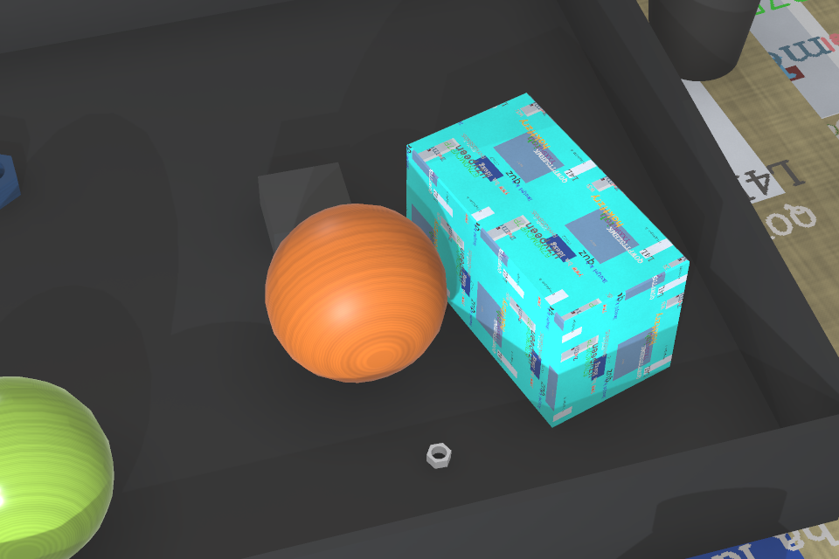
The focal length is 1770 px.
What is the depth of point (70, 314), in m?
0.836
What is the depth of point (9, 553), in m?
0.697
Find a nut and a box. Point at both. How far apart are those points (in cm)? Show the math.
Nut: pixel (439, 450), depth ≈ 78.4 cm
Box: pixel (546, 257), depth ≈ 76.2 cm
Gap in the image plane ≈ 9.7 cm
Depth gap = 78.4 − 76.2 = 2.2 cm
Straight-line distance = √(gap in the image plane² + depth gap²) = √(9.7² + 2.2²) = 9.9 cm
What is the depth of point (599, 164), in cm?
90.3
